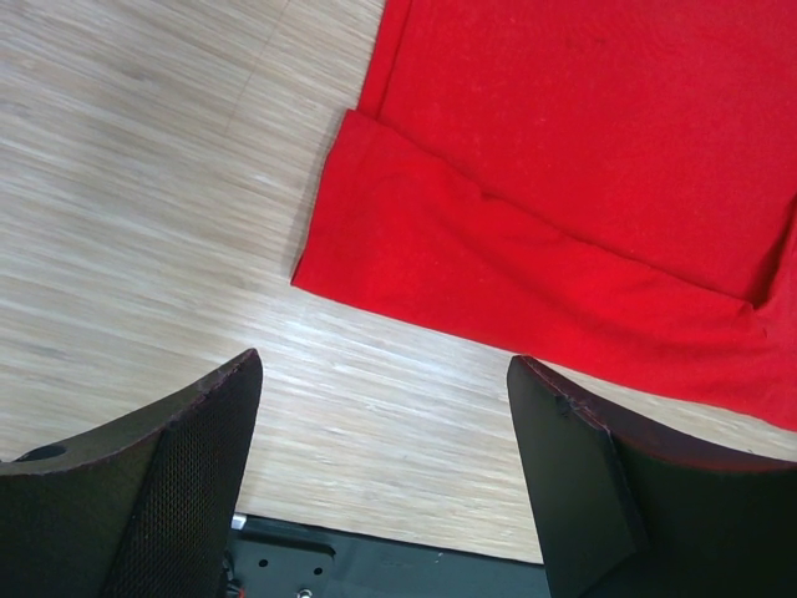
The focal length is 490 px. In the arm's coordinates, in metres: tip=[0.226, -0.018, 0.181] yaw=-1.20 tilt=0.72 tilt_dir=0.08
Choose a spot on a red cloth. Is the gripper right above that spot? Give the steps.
Red cloth: at (561, 180)
Where the gripper would land: (324, 281)
Offset right in the image ≈ 0.164 m
Offset up in the image ≈ 0.065 m
Image right, in the arm's axes = (cos(yaw), sin(yaw)) = (cos(-1.20), sin(-1.20)) = (0.362, -0.932)
Image up, in the arm's axes = (-sin(yaw), cos(yaw)) = (0.932, 0.362)
Move = offset right · image right + offset up · image up = 0.164 · (0.362, -0.932) + 0.065 · (0.932, 0.362) = (0.120, -0.129) m
New position = tip + move = (0.226, -0.018) + (0.120, -0.129) = (0.346, -0.147) m
Distance to move = √(0.120² + (-0.129)²) = 0.176 m
Lined up (within 0.02 m)? 0.176 ≥ 0.02, so no
